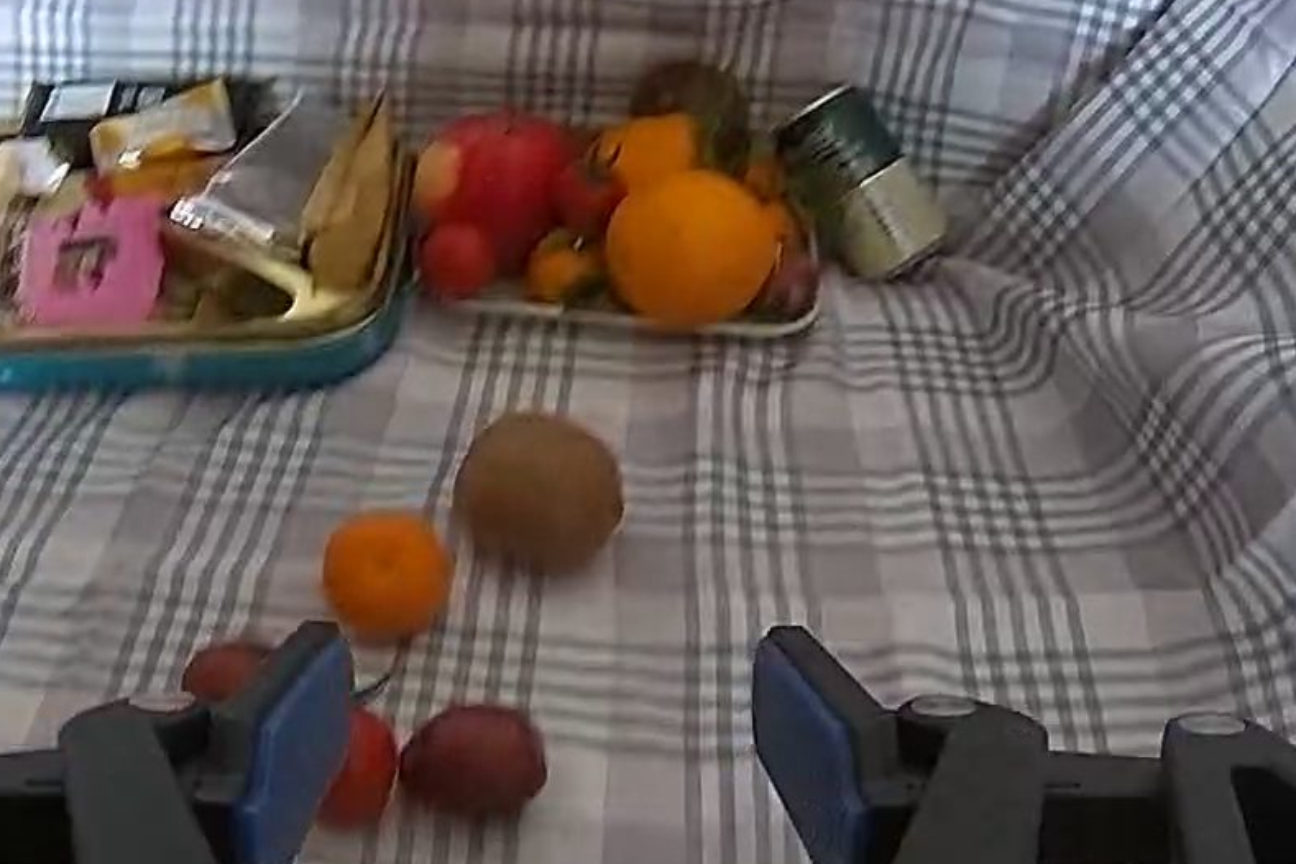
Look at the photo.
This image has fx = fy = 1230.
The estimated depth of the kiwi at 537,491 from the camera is 16.7 in.
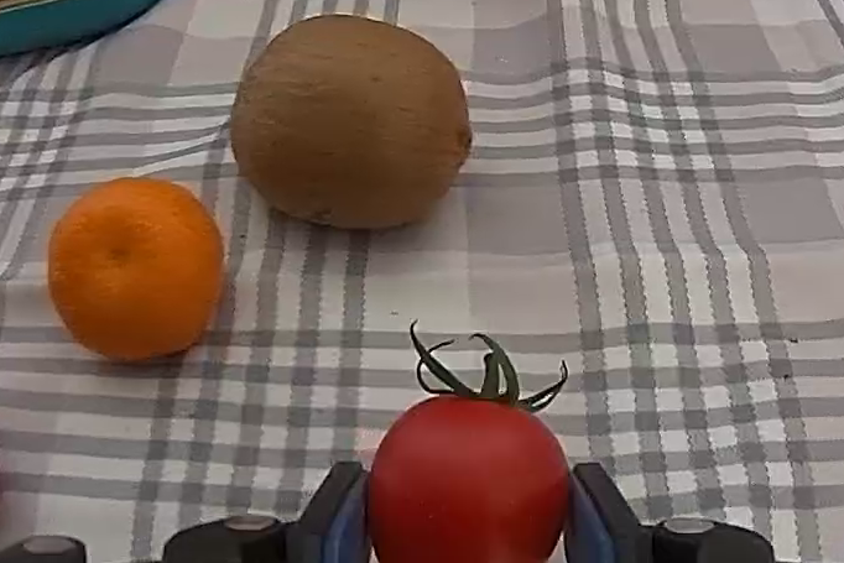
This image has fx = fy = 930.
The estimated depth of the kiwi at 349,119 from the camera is 8.3 in.
